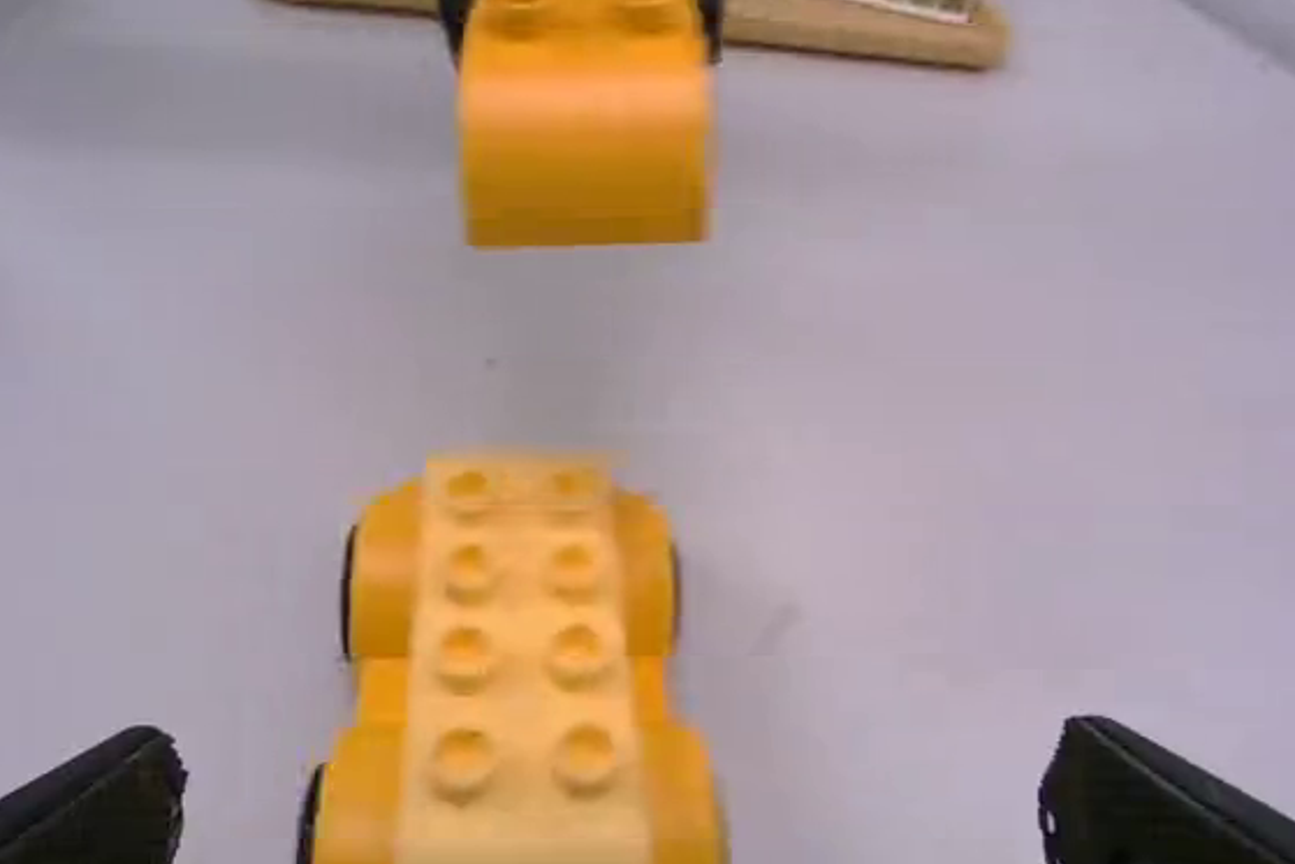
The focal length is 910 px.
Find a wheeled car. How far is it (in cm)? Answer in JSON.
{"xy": [527, 663], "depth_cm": 13.1}
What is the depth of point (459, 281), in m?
0.268
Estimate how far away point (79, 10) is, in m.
0.380
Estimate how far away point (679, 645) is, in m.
0.184
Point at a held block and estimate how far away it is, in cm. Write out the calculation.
Location: (584, 119)
Opposite edges: (459, 90), (711, 84)
Size in pixels = √((711 − 459)² + (90 − 84)²) = 252 px
Physical size ≈ 3.3 cm
Distance from the camera = focal length × physical size ÷ size in pixels = 910 × 3.3 ÷ 252 = 11.9 cm
